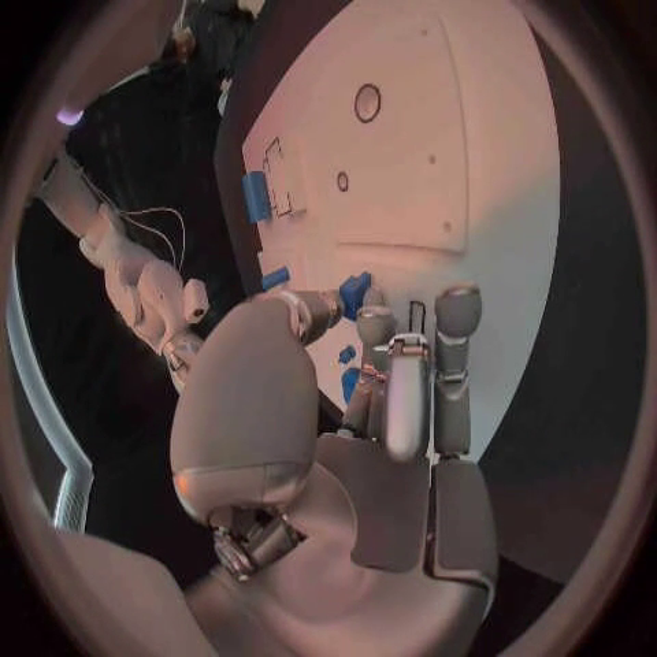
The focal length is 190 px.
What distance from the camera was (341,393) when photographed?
0.933 ft

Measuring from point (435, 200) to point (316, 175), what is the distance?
11.0cm

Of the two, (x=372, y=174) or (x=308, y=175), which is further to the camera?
(x=308, y=175)

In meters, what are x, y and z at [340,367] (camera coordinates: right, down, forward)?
(0.011, 0.042, 0.256)

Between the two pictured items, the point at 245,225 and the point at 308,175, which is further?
the point at 245,225

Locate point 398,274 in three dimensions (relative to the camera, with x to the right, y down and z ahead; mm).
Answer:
(48, -32, 128)

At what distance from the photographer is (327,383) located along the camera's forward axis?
0.31 meters

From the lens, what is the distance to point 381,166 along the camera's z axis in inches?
4.07

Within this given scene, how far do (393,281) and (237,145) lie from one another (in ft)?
1.16

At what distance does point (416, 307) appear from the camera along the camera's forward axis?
12.5cm

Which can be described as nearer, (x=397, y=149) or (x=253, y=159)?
(x=397, y=149)

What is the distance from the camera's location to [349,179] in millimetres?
126

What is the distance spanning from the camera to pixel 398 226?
11.2 centimetres

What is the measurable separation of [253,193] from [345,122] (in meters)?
0.16

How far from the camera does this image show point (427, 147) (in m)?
0.08

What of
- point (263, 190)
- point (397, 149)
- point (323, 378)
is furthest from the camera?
point (323, 378)

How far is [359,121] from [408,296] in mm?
108

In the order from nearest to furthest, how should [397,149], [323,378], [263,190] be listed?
1. [397,149]
2. [263,190]
3. [323,378]

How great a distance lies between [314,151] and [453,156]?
12.0cm

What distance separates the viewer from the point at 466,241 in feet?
0.28

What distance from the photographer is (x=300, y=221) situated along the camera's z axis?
0.20 meters

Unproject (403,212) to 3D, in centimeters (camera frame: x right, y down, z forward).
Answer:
(4.5, -6.0, 10.6)

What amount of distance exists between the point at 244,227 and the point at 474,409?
456mm
